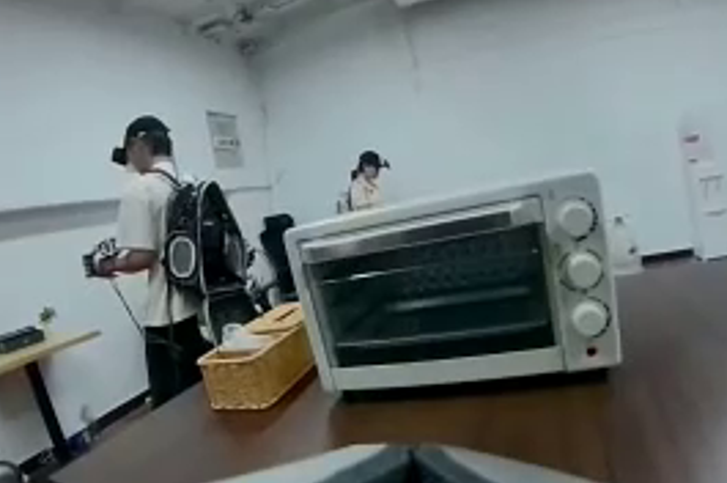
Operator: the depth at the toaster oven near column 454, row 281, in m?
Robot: about 0.537 m
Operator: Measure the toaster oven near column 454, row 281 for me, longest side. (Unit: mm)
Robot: about 414 mm
